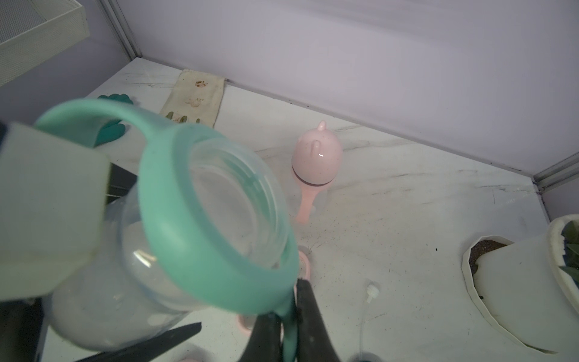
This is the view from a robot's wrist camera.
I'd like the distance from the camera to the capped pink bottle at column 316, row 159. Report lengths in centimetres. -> Roughly 25.5 cm.
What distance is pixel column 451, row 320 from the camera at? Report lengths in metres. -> Roughly 0.328 m.
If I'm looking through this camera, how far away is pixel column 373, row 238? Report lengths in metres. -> Roughly 0.387 m.
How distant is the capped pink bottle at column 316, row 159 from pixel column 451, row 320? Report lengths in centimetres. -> Roughly 33.8 cm.
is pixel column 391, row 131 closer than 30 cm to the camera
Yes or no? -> No.
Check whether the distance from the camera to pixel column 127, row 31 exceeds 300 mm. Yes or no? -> Yes.
